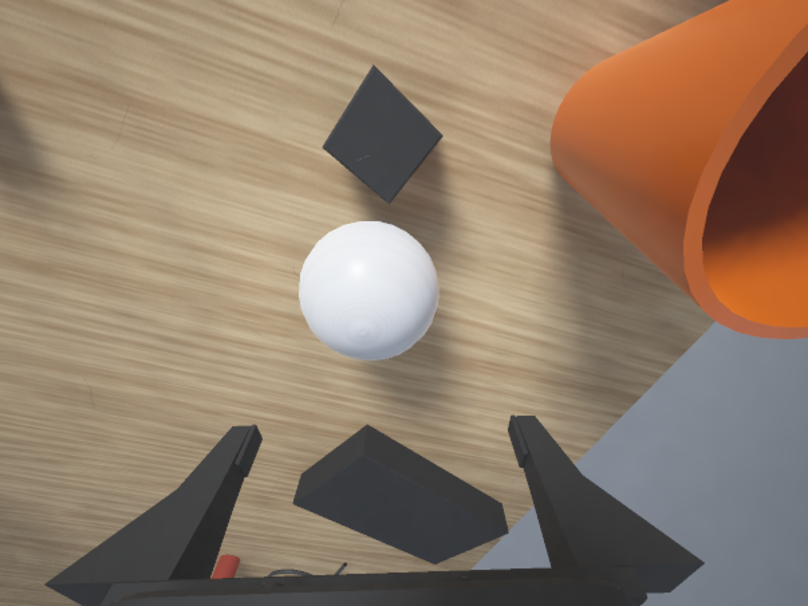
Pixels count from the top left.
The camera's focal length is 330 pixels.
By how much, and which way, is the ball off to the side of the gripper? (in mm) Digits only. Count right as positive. -4
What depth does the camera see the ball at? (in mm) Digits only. 109
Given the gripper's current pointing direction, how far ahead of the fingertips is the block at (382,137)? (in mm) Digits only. 50
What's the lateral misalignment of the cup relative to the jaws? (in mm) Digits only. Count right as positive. 55
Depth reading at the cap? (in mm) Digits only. 334
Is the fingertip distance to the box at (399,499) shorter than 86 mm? no
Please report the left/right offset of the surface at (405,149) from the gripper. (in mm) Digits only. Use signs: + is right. 8
